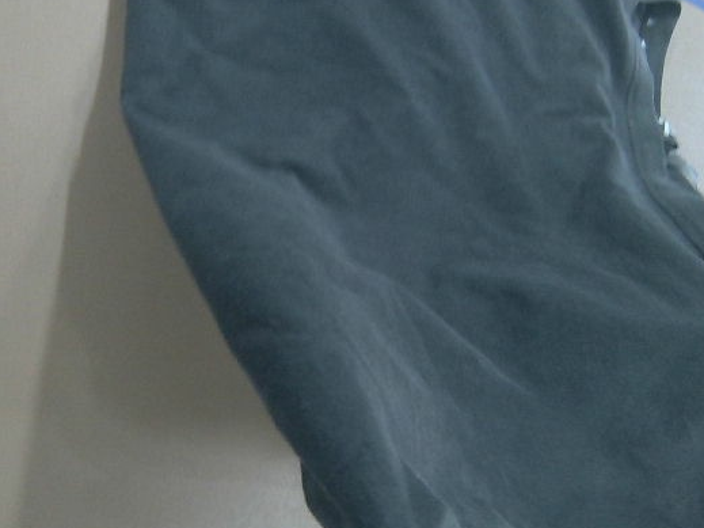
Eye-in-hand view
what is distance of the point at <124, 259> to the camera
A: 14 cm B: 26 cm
B
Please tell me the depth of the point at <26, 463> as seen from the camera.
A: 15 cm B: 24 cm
B
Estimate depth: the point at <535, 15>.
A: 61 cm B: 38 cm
B
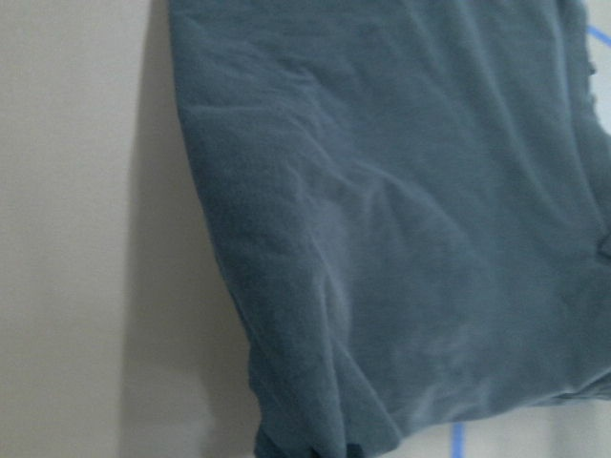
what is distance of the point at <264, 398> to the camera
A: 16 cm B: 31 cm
A
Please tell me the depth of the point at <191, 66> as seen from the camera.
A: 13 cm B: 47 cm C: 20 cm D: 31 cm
C
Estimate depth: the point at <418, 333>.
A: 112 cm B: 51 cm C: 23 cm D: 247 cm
C
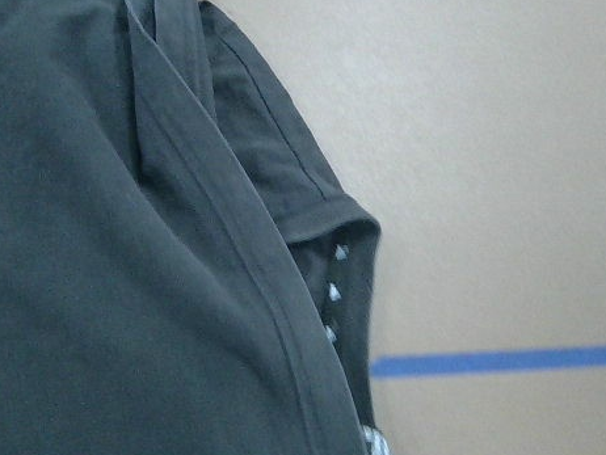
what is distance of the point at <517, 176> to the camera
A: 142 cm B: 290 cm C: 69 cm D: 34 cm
D
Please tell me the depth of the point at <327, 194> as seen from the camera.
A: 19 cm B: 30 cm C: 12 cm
B
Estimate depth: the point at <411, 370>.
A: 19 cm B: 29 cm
B
